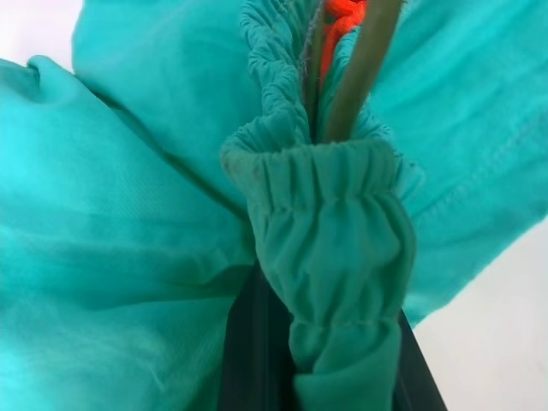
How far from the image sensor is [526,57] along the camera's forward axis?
134 millimetres

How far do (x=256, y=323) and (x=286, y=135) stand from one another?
36 mm

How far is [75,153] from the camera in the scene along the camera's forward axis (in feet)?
0.305

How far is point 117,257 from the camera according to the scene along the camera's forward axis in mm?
86

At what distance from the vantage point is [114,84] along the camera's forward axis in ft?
0.350

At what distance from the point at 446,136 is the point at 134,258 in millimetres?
118

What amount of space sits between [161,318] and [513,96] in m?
0.149

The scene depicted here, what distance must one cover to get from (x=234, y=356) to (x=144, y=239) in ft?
0.139

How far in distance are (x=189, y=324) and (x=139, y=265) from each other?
20mm

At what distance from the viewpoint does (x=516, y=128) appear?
130 mm

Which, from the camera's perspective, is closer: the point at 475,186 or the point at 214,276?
the point at 214,276

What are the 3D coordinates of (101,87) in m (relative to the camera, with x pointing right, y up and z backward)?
(-0.055, 0.039, -0.108)

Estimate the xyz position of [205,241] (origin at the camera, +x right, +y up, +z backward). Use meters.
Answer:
(-0.018, -0.009, -0.089)

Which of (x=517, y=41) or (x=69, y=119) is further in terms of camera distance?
(x=517, y=41)

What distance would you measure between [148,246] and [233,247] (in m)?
0.022

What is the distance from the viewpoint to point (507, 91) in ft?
0.433

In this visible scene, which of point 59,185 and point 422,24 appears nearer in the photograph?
point 59,185

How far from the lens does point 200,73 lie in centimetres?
10.4

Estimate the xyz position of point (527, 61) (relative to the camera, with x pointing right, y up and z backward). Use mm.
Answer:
(102, 59, -134)

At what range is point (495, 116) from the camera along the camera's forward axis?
0.130m

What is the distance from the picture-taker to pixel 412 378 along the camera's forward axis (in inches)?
2.29
